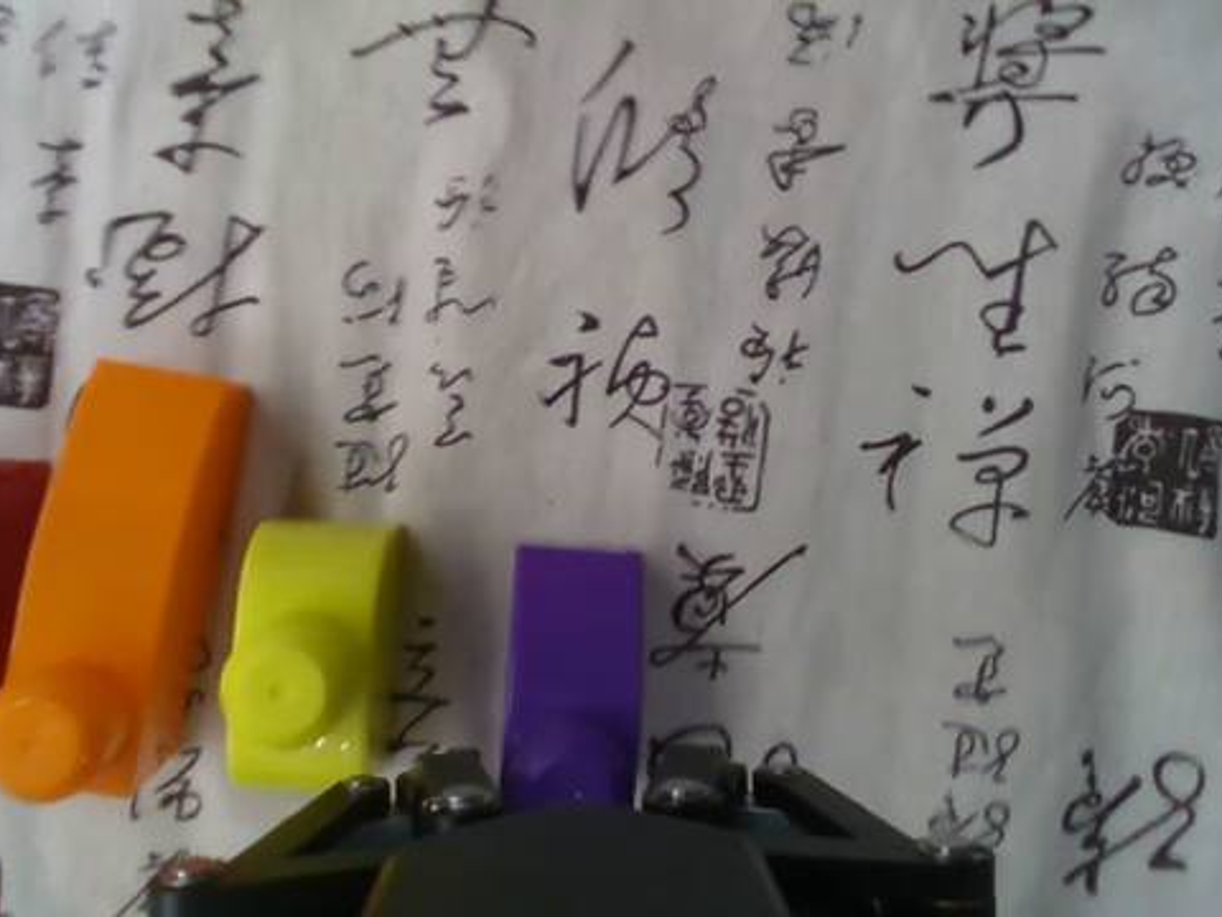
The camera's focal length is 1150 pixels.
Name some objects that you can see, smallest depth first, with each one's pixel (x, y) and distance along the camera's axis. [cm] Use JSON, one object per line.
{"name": "yellow-green toy block", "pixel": [306, 676], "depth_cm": 23.5}
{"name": "purple toy block", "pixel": [576, 658], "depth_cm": 26.2}

